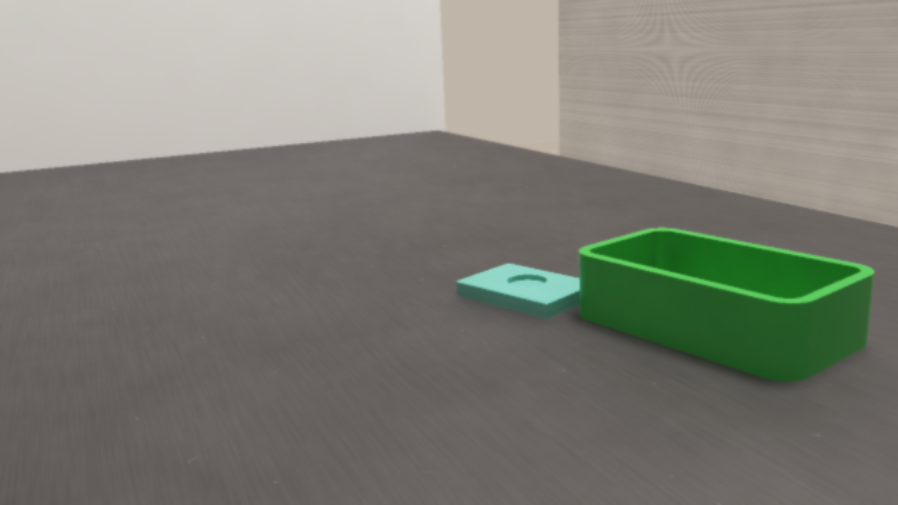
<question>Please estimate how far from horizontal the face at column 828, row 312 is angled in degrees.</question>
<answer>90</answer>
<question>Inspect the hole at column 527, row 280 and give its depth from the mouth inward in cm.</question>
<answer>0.3</answer>
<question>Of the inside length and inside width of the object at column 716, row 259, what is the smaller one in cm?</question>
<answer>6.1</answer>
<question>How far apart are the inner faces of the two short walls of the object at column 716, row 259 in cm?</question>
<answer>10.9</answer>
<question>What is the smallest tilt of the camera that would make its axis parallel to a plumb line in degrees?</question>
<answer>75</answer>
